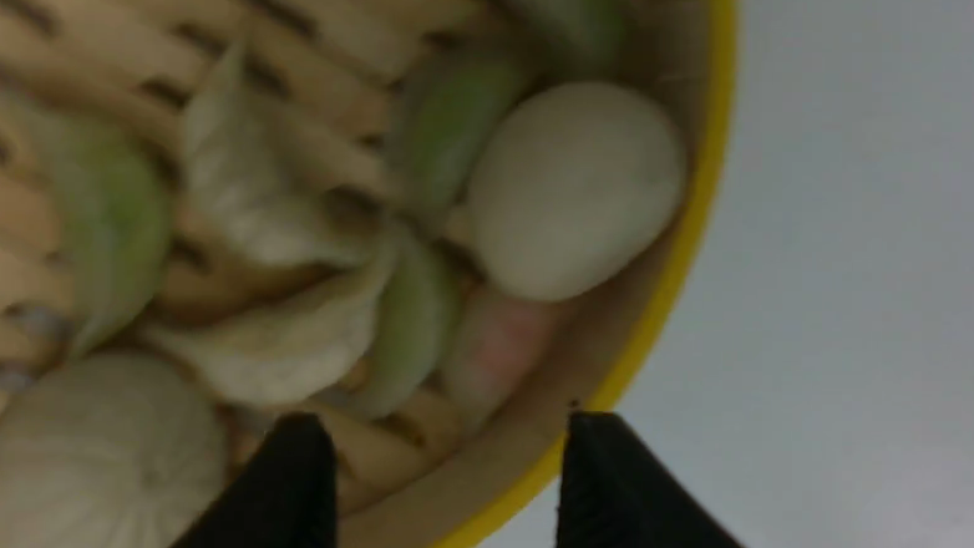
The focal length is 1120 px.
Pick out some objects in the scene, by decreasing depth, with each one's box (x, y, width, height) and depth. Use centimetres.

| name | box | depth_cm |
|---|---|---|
| white dumpling | [146, 225, 254, 182] | 24.4 |
| white dumpling | [182, 40, 187, 228] | 23.8 |

